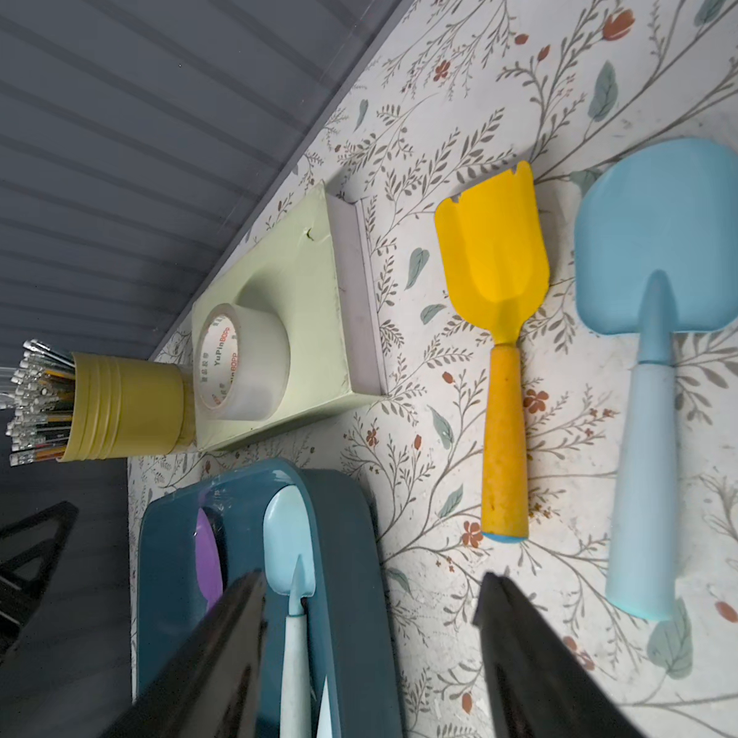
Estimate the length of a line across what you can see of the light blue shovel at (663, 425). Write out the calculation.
Real span ≈ 20.0 cm
Opposite edges: (663, 142), (663, 619)
Apparent span = 619 − 142 = 477 px
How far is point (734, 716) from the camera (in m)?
0.17
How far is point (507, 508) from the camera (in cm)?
21.9
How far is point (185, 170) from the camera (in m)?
0.50
